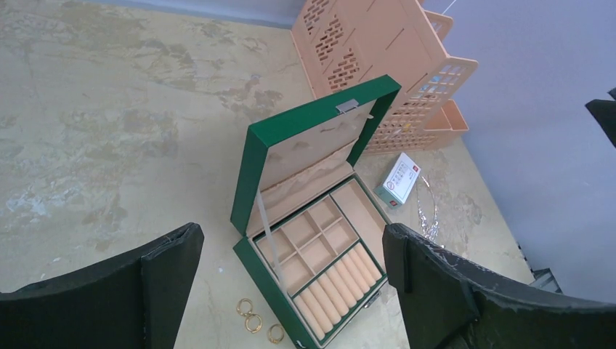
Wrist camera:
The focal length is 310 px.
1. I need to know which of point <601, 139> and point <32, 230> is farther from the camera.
point <601, 139>
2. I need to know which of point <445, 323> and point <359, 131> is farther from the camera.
point <359, 131>
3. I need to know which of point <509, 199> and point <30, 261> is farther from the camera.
point <509, 199>
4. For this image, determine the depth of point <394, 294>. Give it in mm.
536 mm
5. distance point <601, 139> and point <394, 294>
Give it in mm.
546 mm
